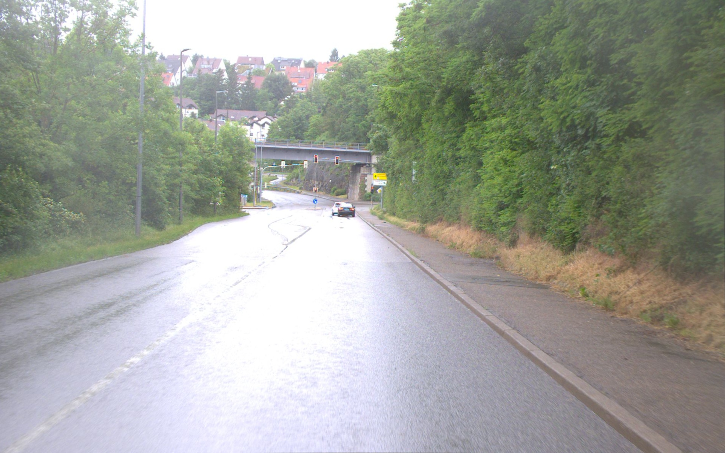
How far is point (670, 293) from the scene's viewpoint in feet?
62.2

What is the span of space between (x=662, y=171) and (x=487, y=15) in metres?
12.3

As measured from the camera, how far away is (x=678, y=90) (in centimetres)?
1931

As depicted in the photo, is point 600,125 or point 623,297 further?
point 600,125

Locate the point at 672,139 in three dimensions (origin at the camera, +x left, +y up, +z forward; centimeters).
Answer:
(-497, 130, 2058)

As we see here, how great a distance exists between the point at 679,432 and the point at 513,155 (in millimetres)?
29981

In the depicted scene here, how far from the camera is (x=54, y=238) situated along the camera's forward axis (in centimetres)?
3457

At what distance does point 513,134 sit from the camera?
1499 inches

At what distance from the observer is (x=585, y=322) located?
1680cm

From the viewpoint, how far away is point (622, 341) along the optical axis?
14.6 metres

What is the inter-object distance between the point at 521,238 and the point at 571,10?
1098 centimetres

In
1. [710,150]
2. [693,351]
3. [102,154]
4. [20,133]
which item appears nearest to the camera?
[693,351]

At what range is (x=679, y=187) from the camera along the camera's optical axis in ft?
60.8

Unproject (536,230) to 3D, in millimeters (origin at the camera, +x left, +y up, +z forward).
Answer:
(-4648, -209, 34082)

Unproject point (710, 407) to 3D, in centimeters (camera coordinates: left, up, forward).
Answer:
(-265, -139, 979)

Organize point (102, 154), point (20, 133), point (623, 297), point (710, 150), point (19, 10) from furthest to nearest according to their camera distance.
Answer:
point (102, 154) → point (20, 133) → point (19, 10) → point (623, 297) → point (710, 150)

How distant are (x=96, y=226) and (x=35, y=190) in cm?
1179

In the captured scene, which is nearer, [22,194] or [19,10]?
[19,10]

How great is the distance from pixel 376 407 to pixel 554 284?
632 inches

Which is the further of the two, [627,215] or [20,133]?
[20,133]

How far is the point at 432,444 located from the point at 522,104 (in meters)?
27.2

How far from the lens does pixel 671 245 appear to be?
2020 centimetres

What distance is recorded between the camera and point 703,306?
16589 millimetres
